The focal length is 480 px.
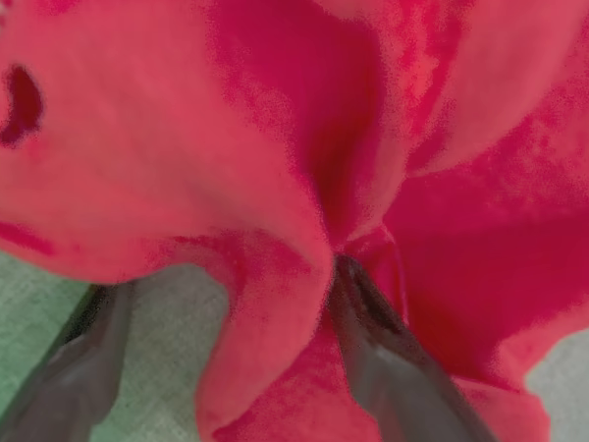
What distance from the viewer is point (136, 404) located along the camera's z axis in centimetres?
9.7

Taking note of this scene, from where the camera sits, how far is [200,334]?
0.10 metres

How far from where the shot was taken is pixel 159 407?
0.327 feet

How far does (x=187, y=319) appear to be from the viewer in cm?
9.8

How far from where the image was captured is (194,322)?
0.324 feet

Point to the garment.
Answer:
(492, 103)

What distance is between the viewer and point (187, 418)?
0.338 ft
